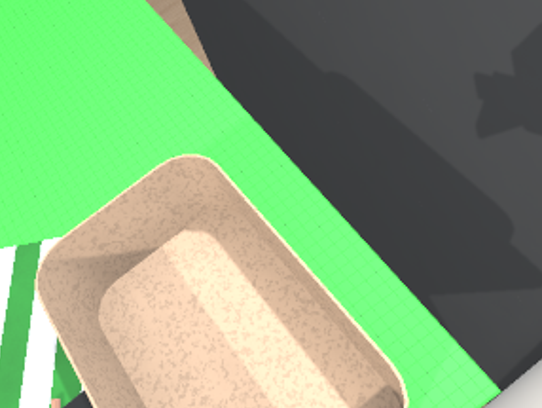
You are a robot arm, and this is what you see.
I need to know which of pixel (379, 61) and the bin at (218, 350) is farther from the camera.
Pixel (379, 61).
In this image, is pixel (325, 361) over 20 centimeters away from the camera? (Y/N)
Y.
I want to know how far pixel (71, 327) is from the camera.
35.1 centimeters.
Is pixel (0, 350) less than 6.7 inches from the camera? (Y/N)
N.
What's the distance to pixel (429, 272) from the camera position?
76.2 centimeters.
